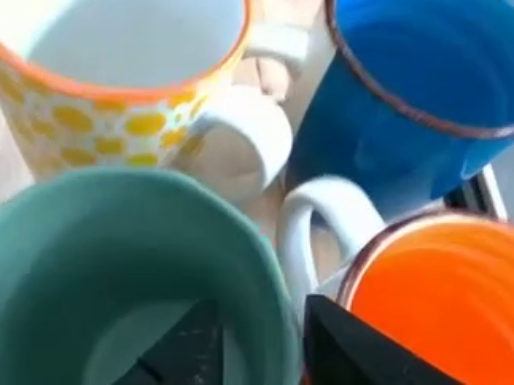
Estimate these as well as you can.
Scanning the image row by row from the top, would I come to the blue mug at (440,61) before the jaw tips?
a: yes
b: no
a
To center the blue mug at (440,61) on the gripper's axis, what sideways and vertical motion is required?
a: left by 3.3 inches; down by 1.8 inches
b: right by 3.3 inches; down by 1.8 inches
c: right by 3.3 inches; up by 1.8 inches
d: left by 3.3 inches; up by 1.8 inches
c
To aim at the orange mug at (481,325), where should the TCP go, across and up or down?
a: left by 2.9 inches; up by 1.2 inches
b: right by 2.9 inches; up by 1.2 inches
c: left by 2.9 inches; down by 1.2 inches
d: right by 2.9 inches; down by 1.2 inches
d
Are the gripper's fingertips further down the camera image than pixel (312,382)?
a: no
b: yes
a
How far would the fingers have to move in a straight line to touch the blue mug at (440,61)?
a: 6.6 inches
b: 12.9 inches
a
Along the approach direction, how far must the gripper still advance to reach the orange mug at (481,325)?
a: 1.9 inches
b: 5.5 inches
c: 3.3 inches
a
